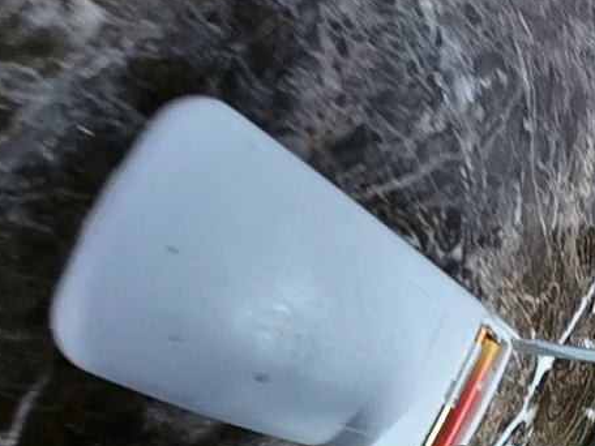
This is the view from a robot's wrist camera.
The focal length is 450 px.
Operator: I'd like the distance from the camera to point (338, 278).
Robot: 0.090 metres
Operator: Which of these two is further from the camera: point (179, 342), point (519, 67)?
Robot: point (519, 67)
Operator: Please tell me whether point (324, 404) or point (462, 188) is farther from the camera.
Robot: point (462, 188)
